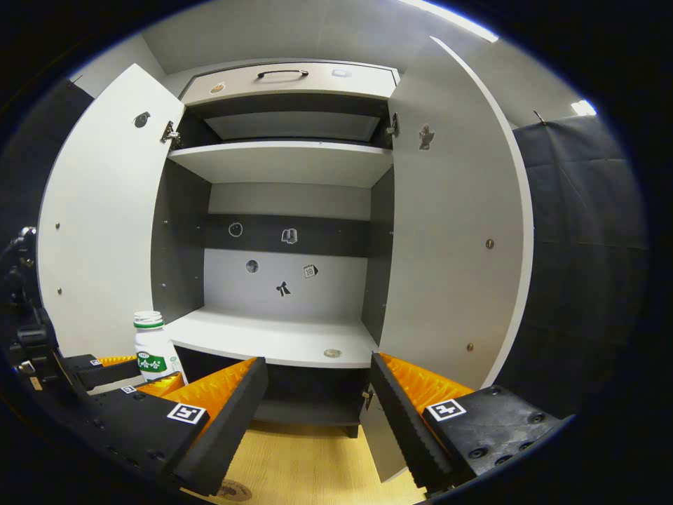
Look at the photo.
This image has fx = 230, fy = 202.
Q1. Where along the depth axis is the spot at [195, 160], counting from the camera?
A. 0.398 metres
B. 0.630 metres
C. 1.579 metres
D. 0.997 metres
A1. A. 0.398 metres

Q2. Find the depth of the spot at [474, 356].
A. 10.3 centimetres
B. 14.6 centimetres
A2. B. 14.6 centimetres

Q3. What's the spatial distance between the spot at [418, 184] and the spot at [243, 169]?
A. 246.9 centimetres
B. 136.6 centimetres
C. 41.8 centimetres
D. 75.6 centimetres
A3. C. 41.8 centimetres

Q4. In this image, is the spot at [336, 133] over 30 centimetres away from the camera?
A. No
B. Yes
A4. B. Yes

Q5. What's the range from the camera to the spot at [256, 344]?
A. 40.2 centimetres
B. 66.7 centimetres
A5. A. 40.2 centimetres

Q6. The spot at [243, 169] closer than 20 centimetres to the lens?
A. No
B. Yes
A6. A. No

